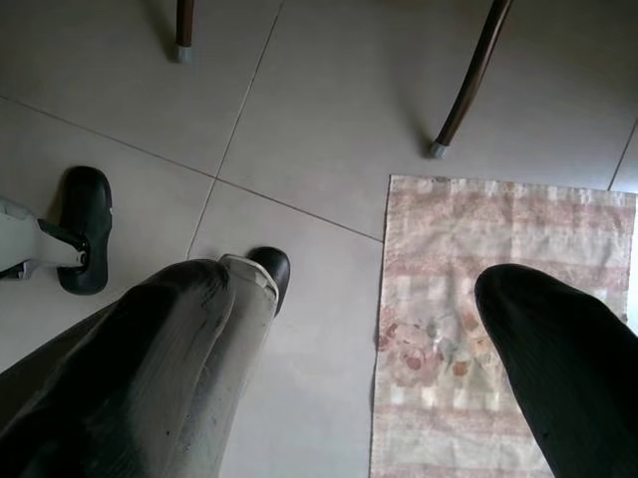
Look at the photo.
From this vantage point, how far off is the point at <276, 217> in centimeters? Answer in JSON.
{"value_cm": 64.5}
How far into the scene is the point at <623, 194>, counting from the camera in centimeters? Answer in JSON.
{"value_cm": 65.0}
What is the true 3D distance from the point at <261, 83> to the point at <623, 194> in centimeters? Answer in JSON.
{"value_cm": 61.0}
